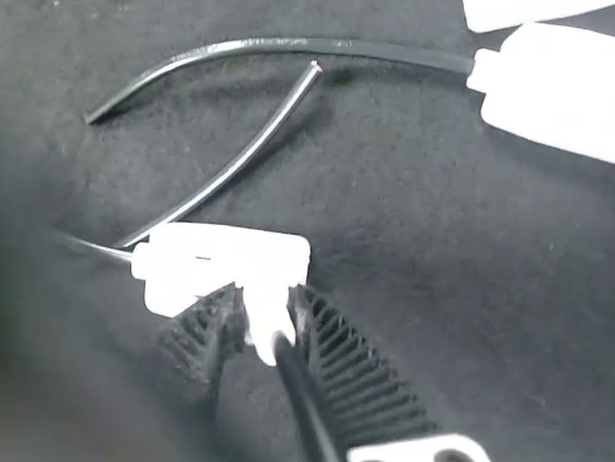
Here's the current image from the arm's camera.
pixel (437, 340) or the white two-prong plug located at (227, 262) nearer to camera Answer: the white two-prong plug located at (227, 262)
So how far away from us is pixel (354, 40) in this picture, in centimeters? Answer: 15.8 cm
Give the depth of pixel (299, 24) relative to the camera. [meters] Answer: 0.158 m
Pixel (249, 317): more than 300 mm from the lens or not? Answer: no
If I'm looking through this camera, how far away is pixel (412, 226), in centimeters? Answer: 16.5 cm
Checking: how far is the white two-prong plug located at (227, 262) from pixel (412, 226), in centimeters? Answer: 6.2 cm
